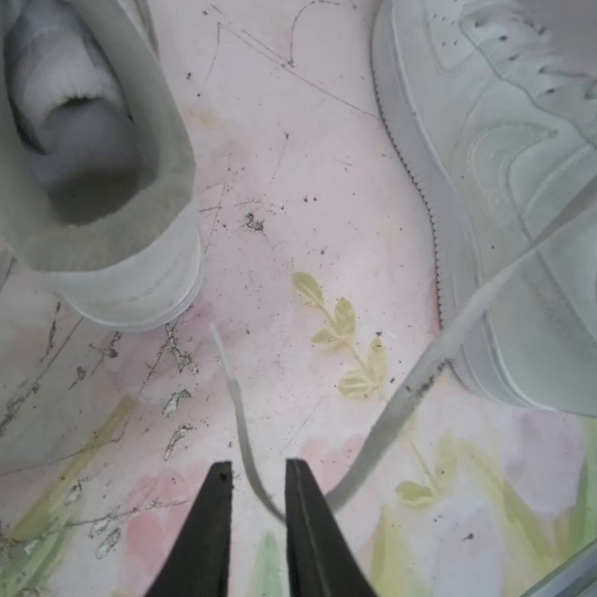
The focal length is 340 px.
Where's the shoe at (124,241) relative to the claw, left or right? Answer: left
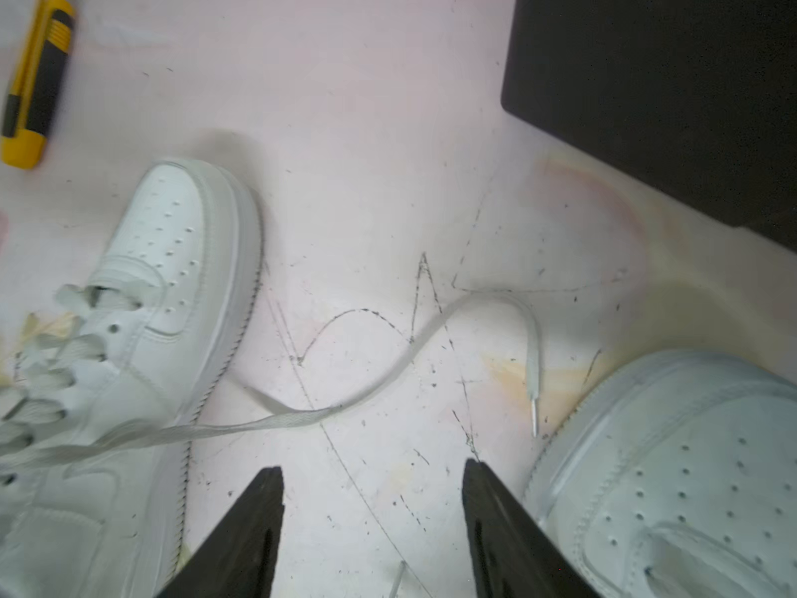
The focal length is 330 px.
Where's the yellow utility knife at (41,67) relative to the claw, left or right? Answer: left
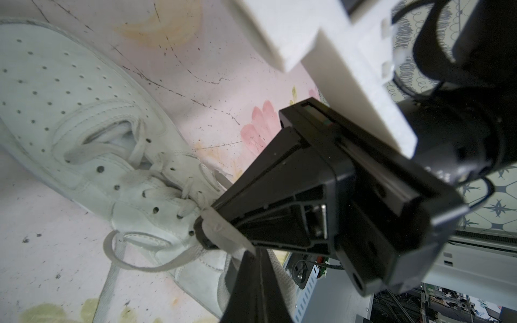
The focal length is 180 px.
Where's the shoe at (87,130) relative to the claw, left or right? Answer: left
